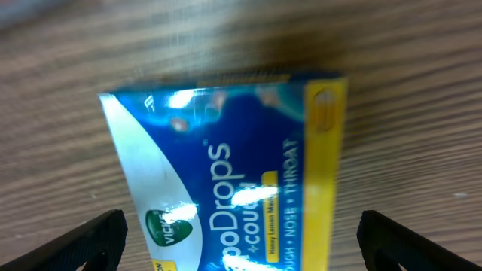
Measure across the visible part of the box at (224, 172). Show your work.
Real span ≈ 7.8 cm
Edges: (124, 172), (336, 172)
Span in pixels = 336 - 124 = 212 px
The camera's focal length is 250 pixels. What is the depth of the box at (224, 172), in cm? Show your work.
Distance = focal length · real span / span in pixels = 250 · 7.8 / 212 = 9.2 cm
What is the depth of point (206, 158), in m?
0.088
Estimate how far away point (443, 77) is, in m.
0.099
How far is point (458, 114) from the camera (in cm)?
10.5
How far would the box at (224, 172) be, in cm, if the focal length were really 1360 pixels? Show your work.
Distance = focal length · real span / span in pixels = 1360 · 7.8 / 212 = 50.0 cm
